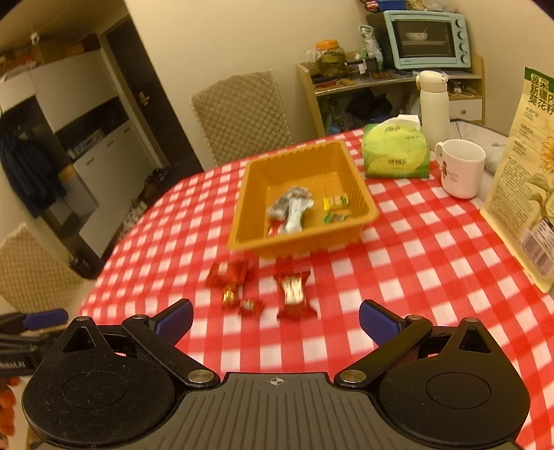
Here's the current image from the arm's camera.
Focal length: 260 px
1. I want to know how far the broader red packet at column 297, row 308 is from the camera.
12.3 inches
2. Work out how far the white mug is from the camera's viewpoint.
12.9 inches
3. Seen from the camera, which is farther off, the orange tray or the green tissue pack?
the orange tray
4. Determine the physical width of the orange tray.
8.2 inches
